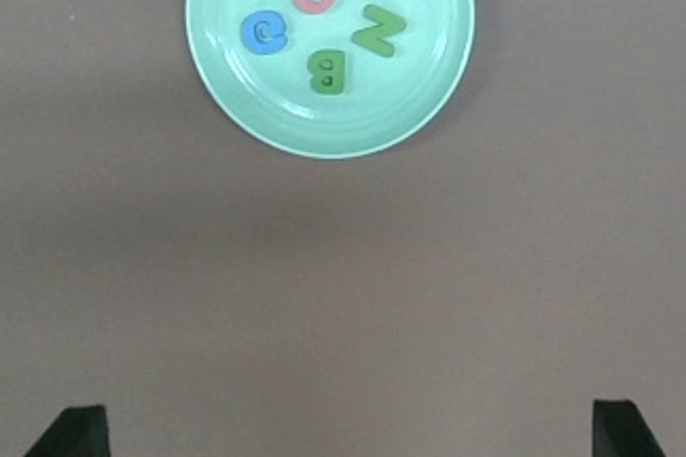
Query: How far does the TCP still need to travel forward to reach the level of the mint green plate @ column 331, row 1 in centimeters? Round it. Say it as you would aloud.
Result: Forty-three centimetres
Query: Tell me which way, left or right, the TCP should go for the mint green plate.
Result: Left
Query: Based on the wrist camera, what up or down move of the end effector aligns it with the mint green plate in centimeters? Round it. Say it as you would aloud.
Result: Up by nine centimetres
